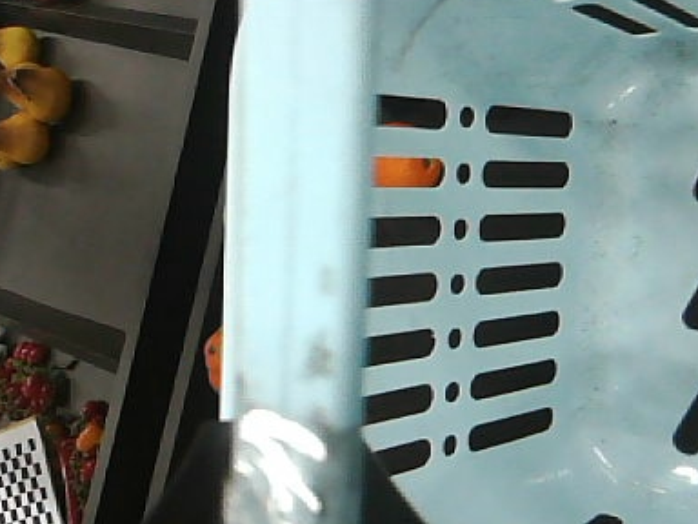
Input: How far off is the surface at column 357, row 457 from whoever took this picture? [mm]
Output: 90
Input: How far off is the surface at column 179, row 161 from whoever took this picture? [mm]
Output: 931
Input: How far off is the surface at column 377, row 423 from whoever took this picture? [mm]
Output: 270
